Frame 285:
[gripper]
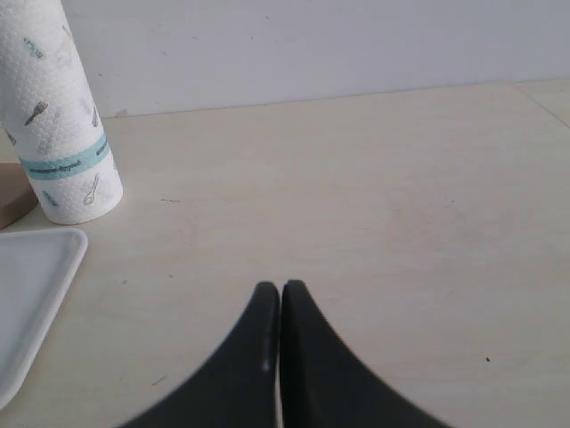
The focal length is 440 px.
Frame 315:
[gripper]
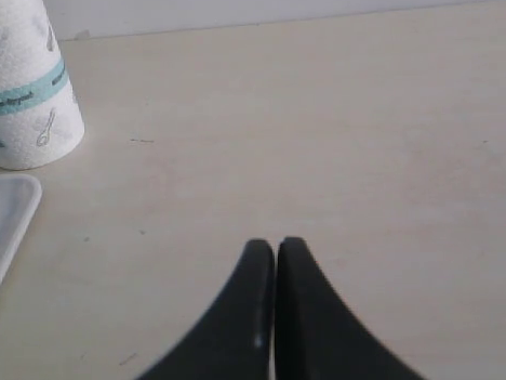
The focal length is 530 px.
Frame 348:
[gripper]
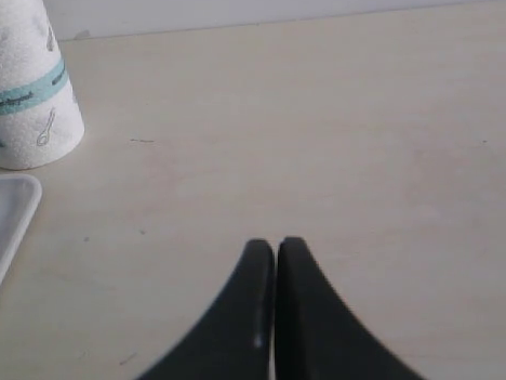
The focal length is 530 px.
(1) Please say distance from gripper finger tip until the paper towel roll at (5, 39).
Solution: The Euclidean distance from the gripper fingertips to the paper towel roll at (5, 39) is 0.353 metres.
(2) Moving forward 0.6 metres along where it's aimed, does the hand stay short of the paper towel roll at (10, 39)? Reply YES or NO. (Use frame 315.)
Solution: NO.
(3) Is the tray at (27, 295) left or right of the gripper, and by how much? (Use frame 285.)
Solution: Seen from the wrist camera, the tray at (27, 295) is offset from the fingertips by 0.215 metres left.
